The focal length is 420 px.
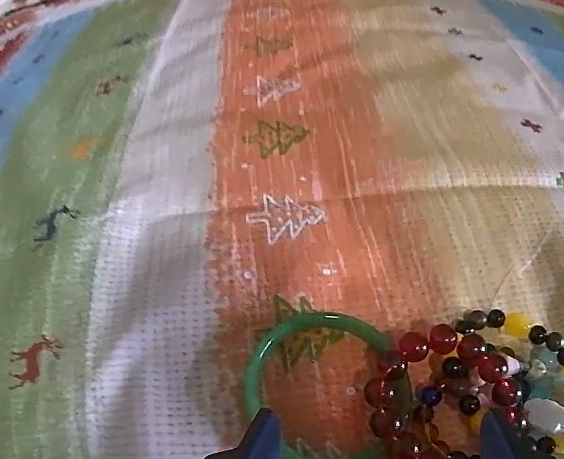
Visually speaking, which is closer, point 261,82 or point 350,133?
point 350,133

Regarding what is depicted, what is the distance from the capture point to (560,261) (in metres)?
0.20

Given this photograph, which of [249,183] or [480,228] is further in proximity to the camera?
[249,183]

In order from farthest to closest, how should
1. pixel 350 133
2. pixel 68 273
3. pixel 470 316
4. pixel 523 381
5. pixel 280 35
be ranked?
pixel 280 35 → pixel 350 133 → pixel 68 273 → pixel 470 316 → pixel 523 381

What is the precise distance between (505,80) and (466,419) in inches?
11.90

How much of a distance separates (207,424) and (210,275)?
74 mm

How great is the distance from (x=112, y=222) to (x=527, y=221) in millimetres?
245

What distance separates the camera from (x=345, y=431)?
15.6cm

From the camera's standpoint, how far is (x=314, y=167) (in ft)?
0.83

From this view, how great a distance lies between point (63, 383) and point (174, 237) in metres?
0.10

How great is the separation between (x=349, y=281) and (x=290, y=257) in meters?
0.03

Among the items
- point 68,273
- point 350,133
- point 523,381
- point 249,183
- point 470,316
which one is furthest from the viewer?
point 350,133

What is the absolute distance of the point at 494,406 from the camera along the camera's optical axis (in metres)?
0.15

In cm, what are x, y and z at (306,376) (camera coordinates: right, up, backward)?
(1.0, -6.4, -17.2)

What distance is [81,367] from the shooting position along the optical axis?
0.576ft

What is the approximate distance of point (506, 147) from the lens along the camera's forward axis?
25.9 cm

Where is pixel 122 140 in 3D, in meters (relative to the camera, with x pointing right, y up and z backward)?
(-0.116, 0.067, -0.281)

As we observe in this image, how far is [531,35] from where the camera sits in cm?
40.3

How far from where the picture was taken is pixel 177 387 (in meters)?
0.17

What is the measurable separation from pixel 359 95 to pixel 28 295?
25.7 centimetres

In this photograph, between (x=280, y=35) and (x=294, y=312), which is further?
(x=280, y=35)

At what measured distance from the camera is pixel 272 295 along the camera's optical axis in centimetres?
19.8

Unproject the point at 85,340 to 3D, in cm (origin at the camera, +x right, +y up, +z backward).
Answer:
(-10.0, -4.8, -18.4)
